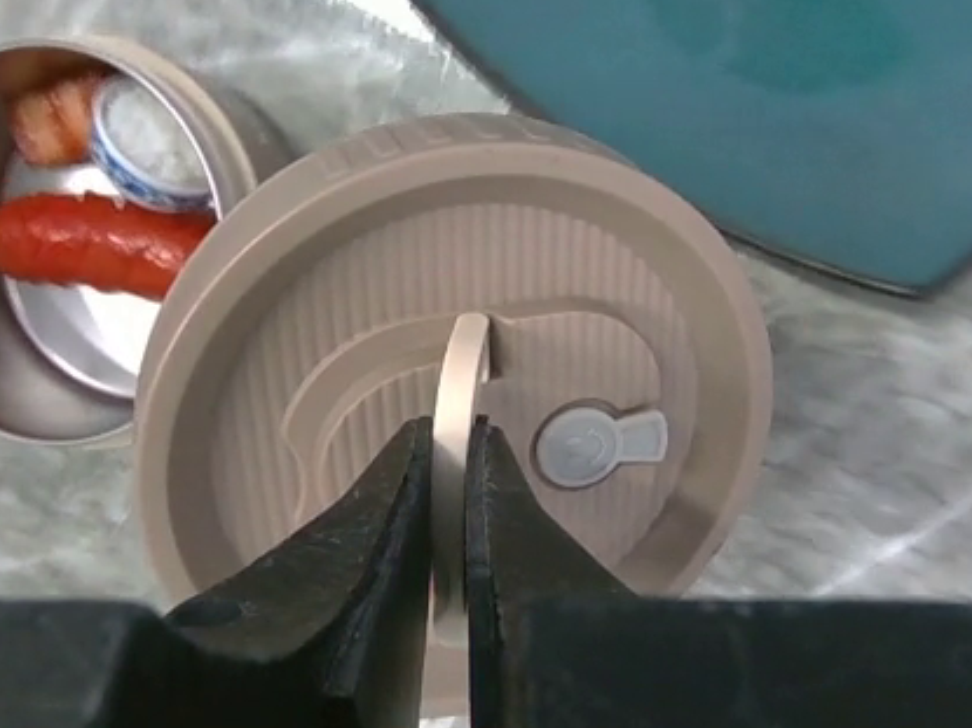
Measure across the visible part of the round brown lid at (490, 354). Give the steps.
True size ≈ 10.5 cm
Endpoints: (146, 359), (767, 350)
Size in the image = √((767 - 146)² + (359 - 350)²) = 621 px
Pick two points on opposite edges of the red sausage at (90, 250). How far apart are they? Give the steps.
True size ≈ 2.6 cm
Endpoints: (86, 284), (99, 196)
Size in the image = √((99 - 86)² + (284 - 196)²) = 89 px
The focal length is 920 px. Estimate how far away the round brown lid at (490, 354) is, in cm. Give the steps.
Distance = focal length · true size / size in the image = 920 · 10.5 / 621 = 15.6 cm
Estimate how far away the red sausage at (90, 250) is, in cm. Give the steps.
Distance = focal length · true size / size in the image = 920 · 2.6 / 89 = 26.9 cm
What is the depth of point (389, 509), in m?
0.103
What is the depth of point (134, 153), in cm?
24.8
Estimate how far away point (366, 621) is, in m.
0.073
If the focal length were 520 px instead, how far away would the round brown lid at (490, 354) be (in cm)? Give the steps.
Distance = focal length · true size / size in the image = 520 · 10.5 / 621 = 8.8 cm
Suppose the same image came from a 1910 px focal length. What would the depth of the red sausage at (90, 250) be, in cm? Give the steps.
Distance = focal length · true size / size in the image = 1910 · 2.6 / 89 = 55.8 cm
